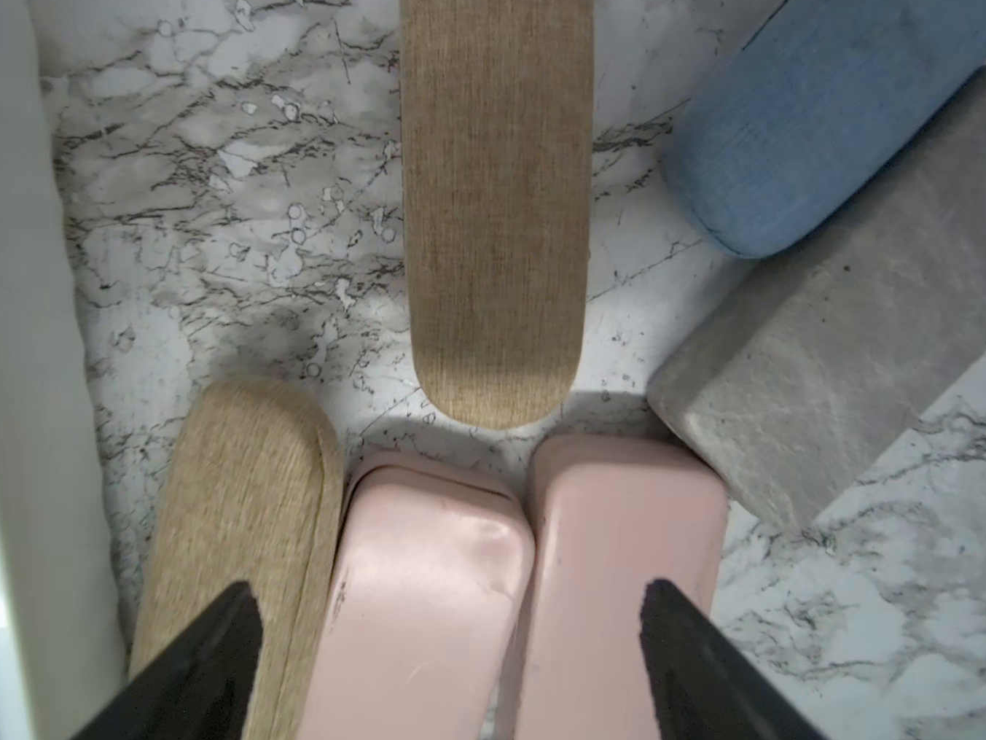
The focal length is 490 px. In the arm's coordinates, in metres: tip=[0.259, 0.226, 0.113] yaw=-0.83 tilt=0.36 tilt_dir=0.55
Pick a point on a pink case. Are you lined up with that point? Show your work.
Pink case: at (627, 501)
Going straight down, the gripper lands at: (438, 446)
Error right in the picture ≈ 0.066 m
Error up in the picture ≈ -0.010 m
Picture right, in the arm's axes = (cos(yaw), sin(yaw)) = (cos(-0.83), sin(-0.83)) = (0.675, -0.738)
Picture up, in the arm's axes = (-sin(yaw), cos(yaw)) = (0.738, 0.675)
Move = error right · picture right + error up · picture up = 0.066 · (0.675, -0.738) + (-0.010) · (0.738, 0.675) = (0.037, -0.055) m
Goal = tip + move = (0.259, 0.226) + (0.037, -0.055) = (0.296, 0.171) m
Length of the move = √(0.037² + (-0.055)²) = 0.066 m
Lined up (within 0.02 m)? 0.066 ≥ 0.02, so no
